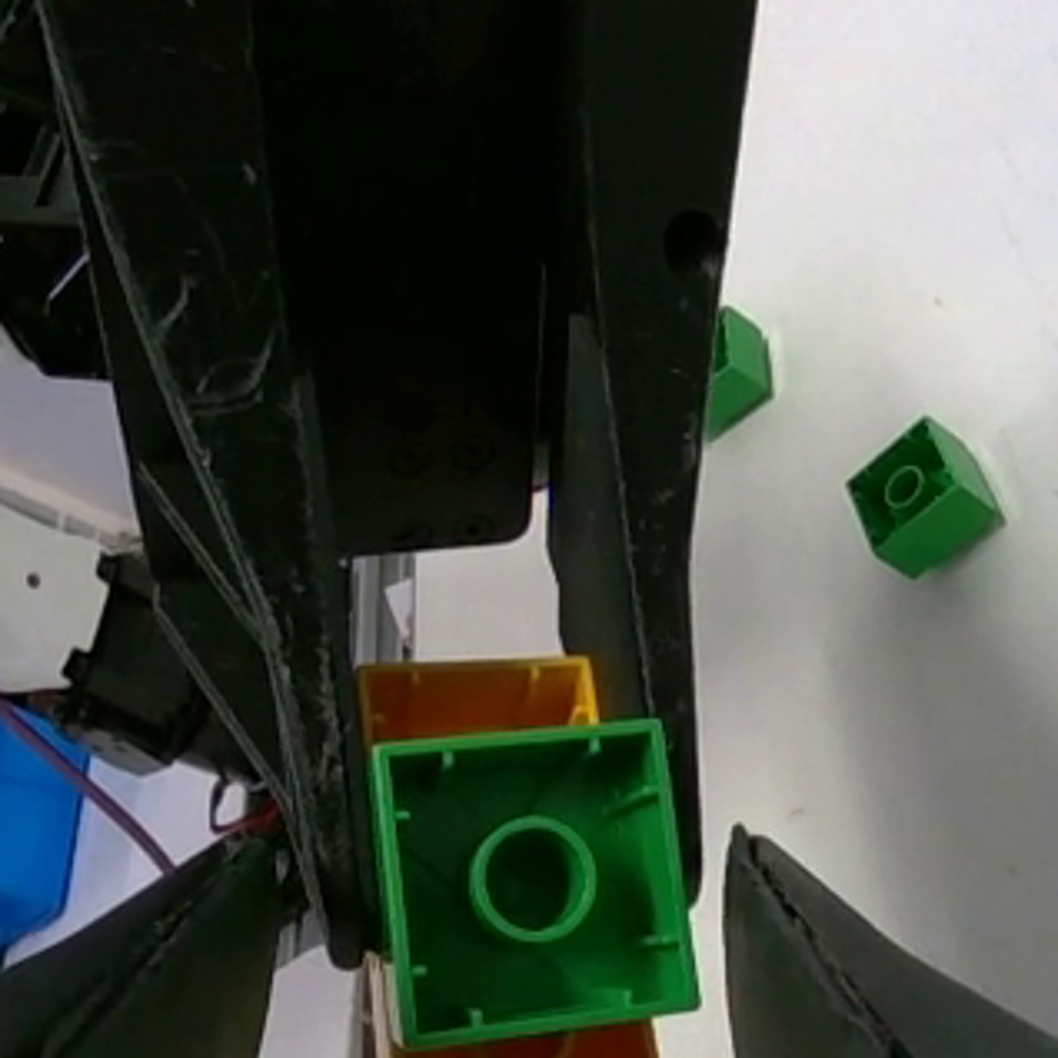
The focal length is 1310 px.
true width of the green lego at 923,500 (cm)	4
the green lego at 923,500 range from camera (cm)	37
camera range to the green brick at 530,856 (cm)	14
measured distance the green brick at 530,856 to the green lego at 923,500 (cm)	26
